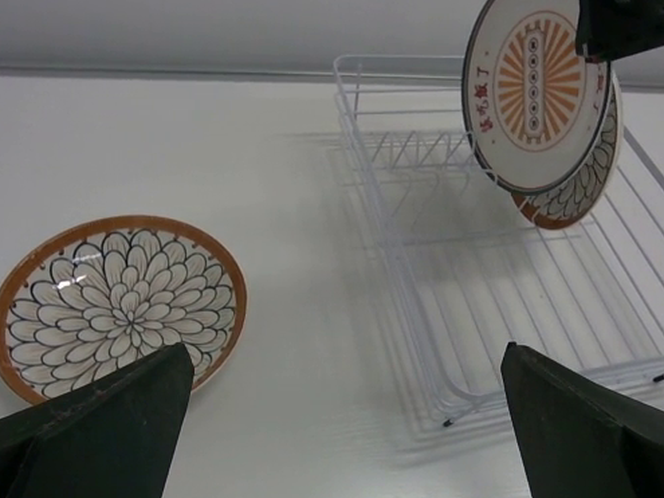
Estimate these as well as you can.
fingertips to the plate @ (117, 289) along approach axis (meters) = 0.232
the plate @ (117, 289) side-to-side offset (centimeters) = left by 22.2
